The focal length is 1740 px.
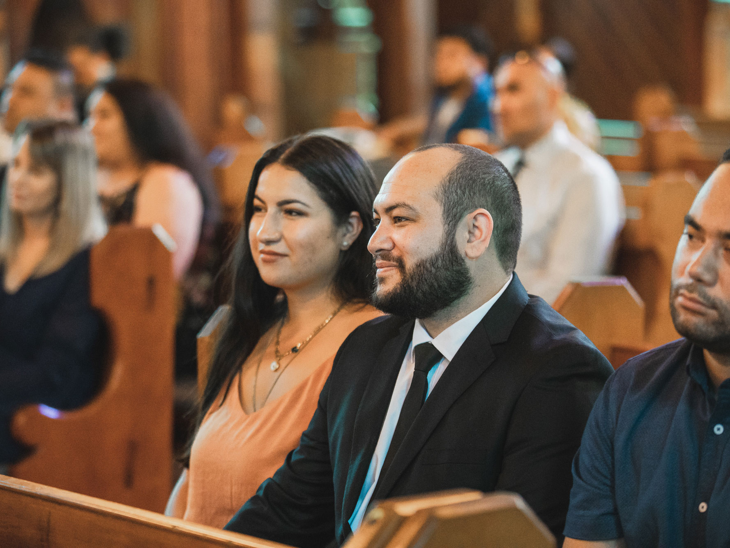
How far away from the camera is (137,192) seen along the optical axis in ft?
21.8

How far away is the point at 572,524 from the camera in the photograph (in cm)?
236

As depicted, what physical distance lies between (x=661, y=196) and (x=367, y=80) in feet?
47.8

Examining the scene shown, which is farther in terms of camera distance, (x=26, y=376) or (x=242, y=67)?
(x=242, y=67)

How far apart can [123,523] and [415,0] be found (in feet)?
42.6

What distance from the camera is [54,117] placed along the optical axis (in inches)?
226

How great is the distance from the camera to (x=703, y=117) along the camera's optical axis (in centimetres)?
1542

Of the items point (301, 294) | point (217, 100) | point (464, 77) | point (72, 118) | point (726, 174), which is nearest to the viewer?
point (726, 174)

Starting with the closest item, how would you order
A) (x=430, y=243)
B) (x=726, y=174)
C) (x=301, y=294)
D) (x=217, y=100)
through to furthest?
(x=726, y=174), (x=430, y=243), (x=301, y=294), (x=217, y=100)

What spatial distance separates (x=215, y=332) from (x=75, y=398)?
4.16 feet

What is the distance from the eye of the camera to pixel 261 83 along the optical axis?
573 inches

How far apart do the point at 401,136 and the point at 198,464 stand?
8.96 meters

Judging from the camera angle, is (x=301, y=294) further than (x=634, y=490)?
Yes

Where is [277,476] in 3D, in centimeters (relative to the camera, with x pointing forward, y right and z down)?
(313, -16, 36)

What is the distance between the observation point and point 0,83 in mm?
13167

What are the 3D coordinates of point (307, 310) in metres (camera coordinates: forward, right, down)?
(3.71, -0.12, 0.08)

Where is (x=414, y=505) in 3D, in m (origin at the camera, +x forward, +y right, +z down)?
(1.65, 0.05, 0.22)

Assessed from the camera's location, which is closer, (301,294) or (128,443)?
(301,294)

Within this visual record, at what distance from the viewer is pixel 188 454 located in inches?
147

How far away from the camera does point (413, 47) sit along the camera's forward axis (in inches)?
597

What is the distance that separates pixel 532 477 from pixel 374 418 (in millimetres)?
398

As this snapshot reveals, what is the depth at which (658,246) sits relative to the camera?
216 inches

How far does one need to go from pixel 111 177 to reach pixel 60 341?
6.68ft
